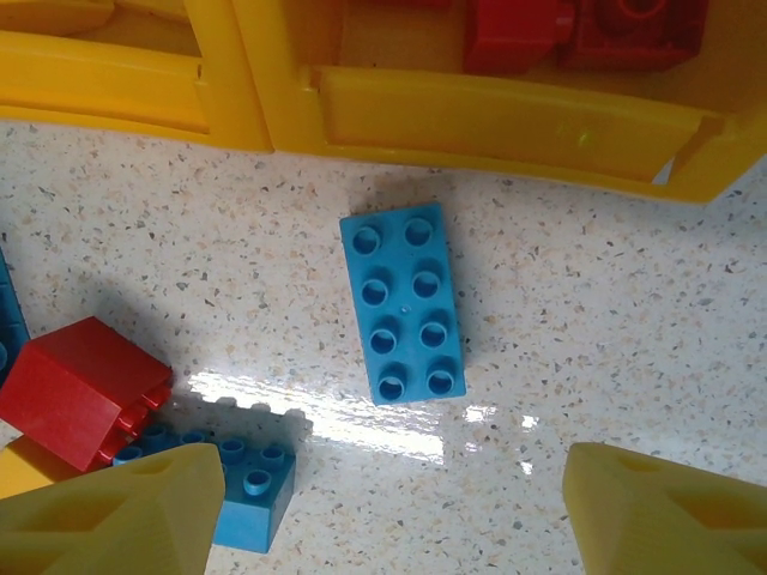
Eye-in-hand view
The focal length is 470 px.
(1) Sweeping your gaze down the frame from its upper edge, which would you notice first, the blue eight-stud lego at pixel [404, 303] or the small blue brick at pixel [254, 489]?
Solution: the blue eight-stud lego
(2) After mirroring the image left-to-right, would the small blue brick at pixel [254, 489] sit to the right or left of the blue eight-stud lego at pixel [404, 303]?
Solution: right
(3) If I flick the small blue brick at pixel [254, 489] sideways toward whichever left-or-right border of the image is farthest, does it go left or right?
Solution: right
